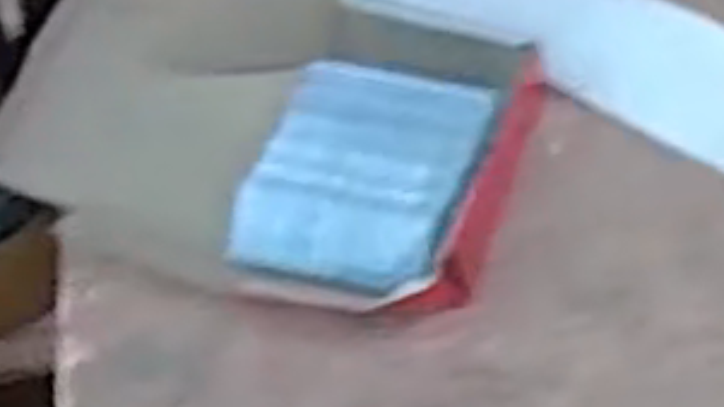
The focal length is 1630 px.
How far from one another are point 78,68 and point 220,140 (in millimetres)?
77

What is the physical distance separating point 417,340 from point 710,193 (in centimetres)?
13.8

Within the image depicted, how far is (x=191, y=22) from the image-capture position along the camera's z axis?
771 millimetres

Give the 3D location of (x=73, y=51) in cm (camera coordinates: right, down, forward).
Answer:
(-13.0, -6.8, 76.0)

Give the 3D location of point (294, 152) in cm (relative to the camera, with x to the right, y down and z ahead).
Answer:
(-2.8, -2.2, 70.7)

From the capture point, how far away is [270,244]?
2.241 feet

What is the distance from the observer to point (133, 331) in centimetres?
67.3

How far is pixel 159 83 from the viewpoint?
0.750 m

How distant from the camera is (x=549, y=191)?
27.01 inches

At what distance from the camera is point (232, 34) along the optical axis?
76.6 cm

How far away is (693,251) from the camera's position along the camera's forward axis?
66.3 cm

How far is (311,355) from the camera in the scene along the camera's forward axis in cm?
66.3

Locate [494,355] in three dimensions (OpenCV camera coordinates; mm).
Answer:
(53, 61, 655)

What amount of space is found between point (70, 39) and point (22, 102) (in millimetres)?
44

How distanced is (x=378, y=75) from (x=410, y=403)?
0.155 meters

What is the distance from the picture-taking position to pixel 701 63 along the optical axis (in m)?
0.691

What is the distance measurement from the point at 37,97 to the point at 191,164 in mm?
77

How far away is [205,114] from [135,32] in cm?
6.0
